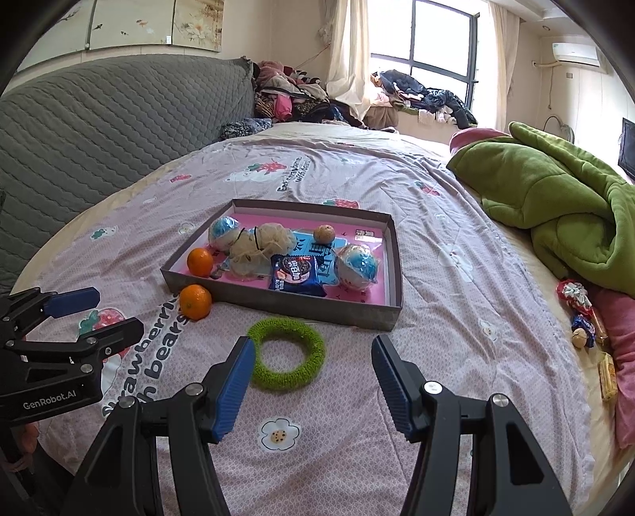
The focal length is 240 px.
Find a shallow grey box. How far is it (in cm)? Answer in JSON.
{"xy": [382, 318], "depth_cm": 24.5}
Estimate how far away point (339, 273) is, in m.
0.27
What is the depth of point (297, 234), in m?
0.39
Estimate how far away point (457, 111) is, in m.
1.91
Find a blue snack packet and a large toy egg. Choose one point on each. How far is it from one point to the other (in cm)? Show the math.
Blue snack packet: pixel (294, 274), depth: about 27.8 cm
Large toy egg: pixel (223, 232), depth: about 30.9 cm
Gap across the image: about 11.5 cm
Depth gap = 30.9 - 27.8 = 3.1 cm
Distance = sqrt(gap across the image^2 + depth gap^2) = sqrt(11.5^2 + 3.1^2) = 11.9 cm
